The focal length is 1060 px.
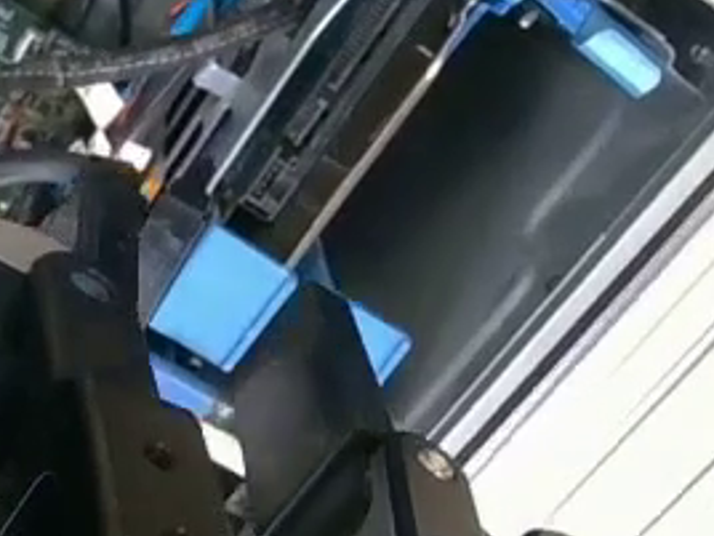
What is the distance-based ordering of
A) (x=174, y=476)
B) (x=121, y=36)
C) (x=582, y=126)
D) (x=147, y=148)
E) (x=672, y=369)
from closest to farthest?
(x=174, y=476) → (x=582, y=126) → (x=147, y=148) → (x=121, y=36) → (x=672, y=369)

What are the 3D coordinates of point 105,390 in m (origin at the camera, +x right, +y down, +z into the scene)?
(-0.024, 0.012, 0.098)

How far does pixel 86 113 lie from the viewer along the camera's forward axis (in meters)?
0.29

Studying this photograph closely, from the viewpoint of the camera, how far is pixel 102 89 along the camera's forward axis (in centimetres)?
28.0

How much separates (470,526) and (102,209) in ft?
0.20

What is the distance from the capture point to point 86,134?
29.4 cm

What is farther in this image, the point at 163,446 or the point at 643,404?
the point at 643,404

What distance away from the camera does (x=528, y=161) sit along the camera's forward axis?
266 millimetres

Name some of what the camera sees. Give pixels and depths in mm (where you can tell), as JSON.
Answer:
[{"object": "black braided wire", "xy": [41, 81]}, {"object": "disk", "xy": [337, 81], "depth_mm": 210}]

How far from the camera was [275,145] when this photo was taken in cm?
21.4

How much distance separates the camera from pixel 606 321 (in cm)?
42.1

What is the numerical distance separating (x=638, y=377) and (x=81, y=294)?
344mm

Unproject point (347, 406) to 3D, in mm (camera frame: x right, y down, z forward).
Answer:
(-1, 18, 139)

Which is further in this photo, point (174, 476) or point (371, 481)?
point (371, 481)

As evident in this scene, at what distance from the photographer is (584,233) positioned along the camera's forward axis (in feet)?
0.75

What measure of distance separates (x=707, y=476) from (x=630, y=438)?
3.9 cm

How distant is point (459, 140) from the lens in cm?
30.5
